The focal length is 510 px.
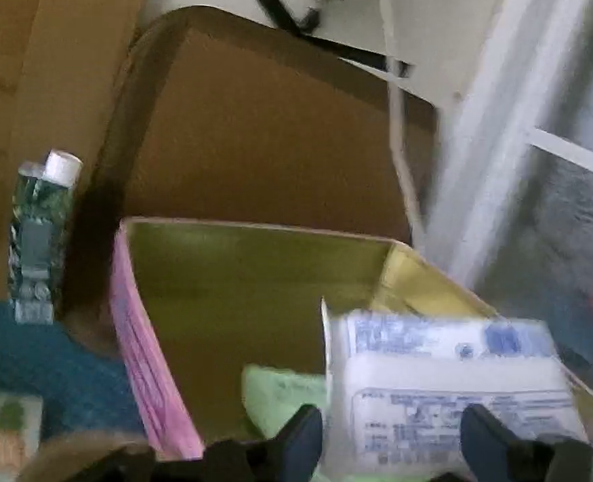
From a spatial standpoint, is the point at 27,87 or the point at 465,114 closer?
the point at 27,87

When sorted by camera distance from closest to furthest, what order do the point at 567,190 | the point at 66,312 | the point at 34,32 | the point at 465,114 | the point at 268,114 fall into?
the point at 34,32 → the point at 66,312 → the point at 268,114 → the point at 567,190 → the point at 465,114

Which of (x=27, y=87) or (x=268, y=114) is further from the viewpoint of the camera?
(x=268, y=114)

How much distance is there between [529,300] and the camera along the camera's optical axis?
550 millimetres

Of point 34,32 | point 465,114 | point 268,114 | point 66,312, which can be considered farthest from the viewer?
point 465,114

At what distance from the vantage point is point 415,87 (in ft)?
1.805

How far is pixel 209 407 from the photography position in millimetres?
329

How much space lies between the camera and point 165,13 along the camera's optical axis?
38.2 centimetres

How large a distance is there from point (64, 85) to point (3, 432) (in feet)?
0.856

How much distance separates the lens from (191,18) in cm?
38.9

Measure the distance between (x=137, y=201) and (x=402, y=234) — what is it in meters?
0.294

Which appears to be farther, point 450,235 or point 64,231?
point 450,235

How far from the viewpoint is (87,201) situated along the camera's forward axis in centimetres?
41.1

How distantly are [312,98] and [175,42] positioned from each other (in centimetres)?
13.9

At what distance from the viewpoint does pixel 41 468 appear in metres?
0.172

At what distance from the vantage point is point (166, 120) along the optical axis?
410mm

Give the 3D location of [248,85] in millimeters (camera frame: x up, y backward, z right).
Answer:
(135, -427, -45)

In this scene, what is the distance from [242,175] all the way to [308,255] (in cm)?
10.0

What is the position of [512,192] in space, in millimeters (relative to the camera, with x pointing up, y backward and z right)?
(64, -577, 261)

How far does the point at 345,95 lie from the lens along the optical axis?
0.471 meters

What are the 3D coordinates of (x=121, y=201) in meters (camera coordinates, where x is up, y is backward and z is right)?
(0.037, -0.419, -0.152)

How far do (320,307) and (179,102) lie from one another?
0.244 meters
